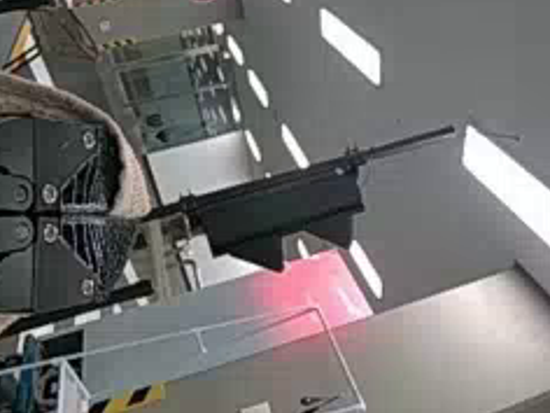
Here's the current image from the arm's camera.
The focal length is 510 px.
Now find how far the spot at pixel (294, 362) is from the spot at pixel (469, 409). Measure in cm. 80.8 centimeters.
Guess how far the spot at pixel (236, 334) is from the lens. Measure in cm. 256.8 centimeters.
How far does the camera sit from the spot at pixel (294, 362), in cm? 241.1 centimeters.
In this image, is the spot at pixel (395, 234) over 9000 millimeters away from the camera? Nope.
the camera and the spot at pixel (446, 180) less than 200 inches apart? Yep.
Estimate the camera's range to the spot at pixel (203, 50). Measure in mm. 11061 millimeters.
